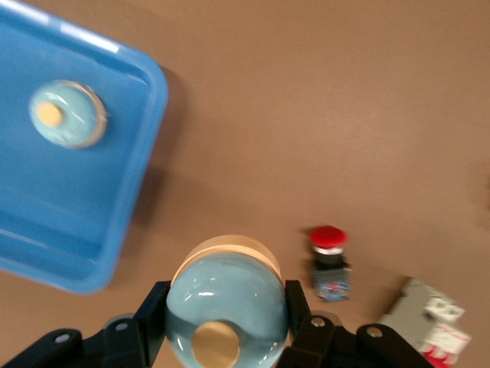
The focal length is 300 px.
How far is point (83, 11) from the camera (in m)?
0.286
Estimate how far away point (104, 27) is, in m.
0.290
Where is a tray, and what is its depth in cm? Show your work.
Pixel: (66, 199)
Endpoints: (83, 28), (83, 293)
Apparent span = 293 − 28 = 265 px
Real span ≈ 26.6 cm
Distance from the camera = focal length × real span ÷ apparent span = 300 × 26.6 ÷ 265 = 30.1 cm
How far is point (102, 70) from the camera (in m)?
0.298
